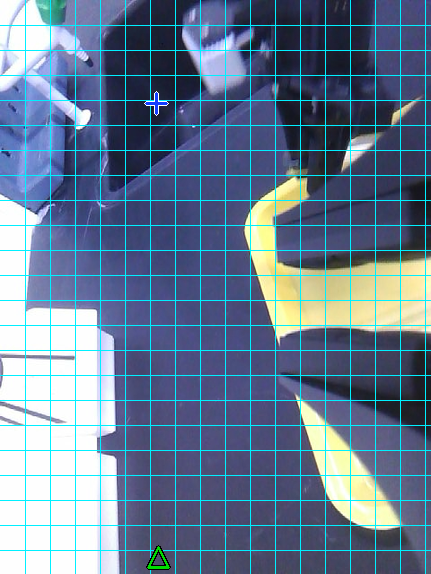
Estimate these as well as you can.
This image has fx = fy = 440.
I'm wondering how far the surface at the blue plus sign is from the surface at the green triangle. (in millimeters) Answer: Best guess: 954 millimetres.
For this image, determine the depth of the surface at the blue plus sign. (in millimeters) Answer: Depth: 1061 millimetres.
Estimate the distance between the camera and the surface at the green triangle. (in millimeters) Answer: I'd say 441 millimetres.
